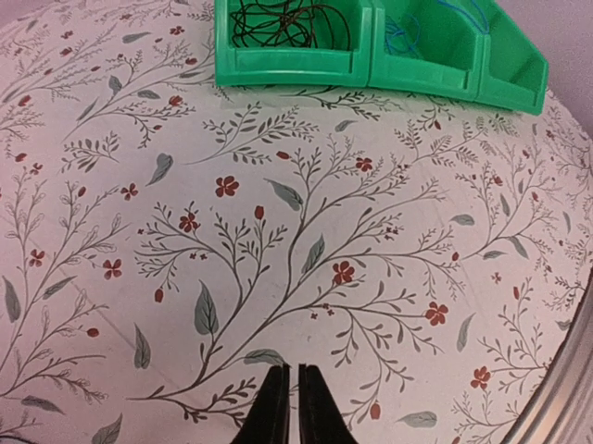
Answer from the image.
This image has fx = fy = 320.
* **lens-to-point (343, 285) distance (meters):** 0.194
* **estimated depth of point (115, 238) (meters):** 0.182
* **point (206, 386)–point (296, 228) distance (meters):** 0.113
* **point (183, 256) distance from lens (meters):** 0.185
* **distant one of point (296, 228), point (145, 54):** point (145, 54)
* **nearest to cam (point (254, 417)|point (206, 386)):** point (254, 417)
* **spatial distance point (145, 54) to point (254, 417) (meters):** 0.310
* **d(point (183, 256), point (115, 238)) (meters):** 0.049
